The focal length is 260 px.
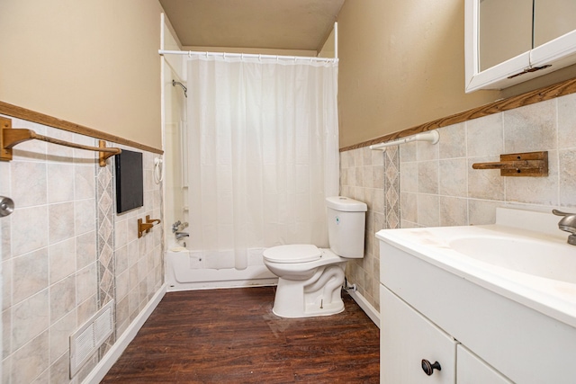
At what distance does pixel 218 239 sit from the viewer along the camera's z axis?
7.21 ft

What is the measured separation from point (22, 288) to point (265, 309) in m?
1.40

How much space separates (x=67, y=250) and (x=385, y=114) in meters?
1.74

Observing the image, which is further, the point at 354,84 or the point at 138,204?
the point at 354,84

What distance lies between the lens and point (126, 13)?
61.9 inches

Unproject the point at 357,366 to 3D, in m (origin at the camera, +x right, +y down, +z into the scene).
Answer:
(0.36, 0.91, 1.37)

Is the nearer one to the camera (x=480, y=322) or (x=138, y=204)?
(x=480, y=322)

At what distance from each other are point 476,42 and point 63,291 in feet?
5.86

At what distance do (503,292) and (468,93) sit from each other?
2.88 ft

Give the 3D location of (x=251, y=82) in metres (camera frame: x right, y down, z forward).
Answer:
(-0.31, -0.92, 2.21)

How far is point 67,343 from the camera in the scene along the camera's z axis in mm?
1065

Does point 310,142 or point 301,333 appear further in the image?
point 310,142

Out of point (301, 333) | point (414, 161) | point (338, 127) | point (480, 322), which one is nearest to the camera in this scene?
point (480, 322)

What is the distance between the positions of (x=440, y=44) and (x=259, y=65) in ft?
4.76

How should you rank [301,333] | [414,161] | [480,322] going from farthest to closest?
1. [301,333]
2. [414,161]
3. [480,322]

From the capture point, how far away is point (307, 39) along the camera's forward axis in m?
2.77

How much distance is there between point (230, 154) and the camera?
218cm

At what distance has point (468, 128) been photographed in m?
1.02

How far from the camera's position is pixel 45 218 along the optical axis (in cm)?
96

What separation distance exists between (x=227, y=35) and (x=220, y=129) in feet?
3.83

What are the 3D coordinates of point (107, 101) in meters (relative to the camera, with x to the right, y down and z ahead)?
(-0.93, -0.47, 1.35)

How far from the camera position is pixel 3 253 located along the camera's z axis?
31.3 inches

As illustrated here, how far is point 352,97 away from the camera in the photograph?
6.80 feet
